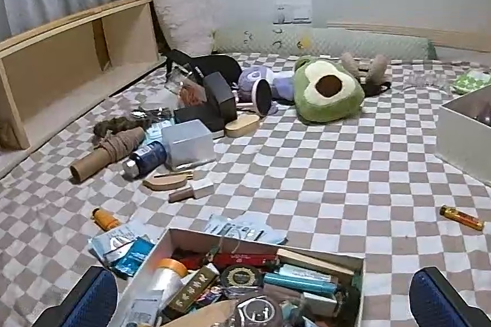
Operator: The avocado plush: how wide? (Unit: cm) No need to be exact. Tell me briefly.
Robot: Maybe 17 centimetres.
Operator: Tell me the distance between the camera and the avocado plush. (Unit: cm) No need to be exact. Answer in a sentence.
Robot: The avocado plush sits about 80 centimetres away.
